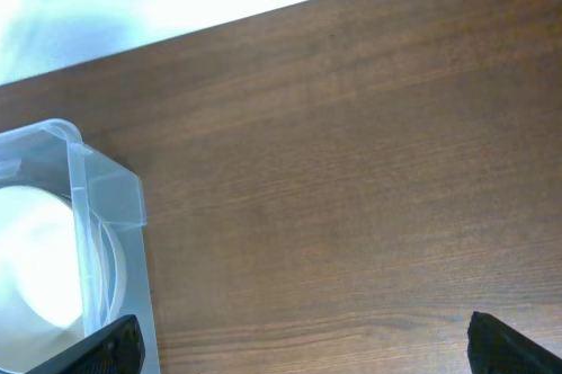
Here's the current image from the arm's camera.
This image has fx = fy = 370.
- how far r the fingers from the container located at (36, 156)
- ~412mm.
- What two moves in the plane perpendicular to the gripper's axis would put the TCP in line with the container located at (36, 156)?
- Left by 281mm / down by 45mm.
